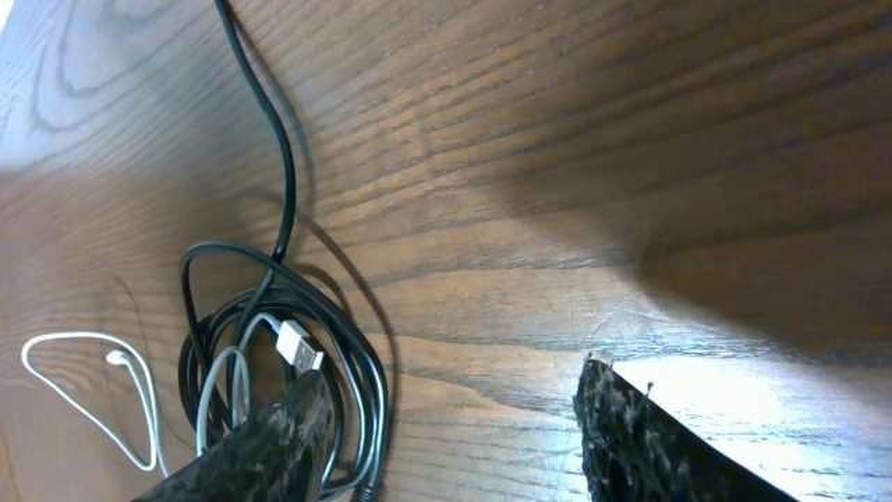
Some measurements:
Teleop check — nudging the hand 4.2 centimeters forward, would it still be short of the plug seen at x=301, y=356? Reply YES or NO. YES
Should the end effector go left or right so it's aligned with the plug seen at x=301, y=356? left
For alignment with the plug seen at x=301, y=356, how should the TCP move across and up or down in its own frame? 6.0 centimeters to the left, 5.0 centimeters down
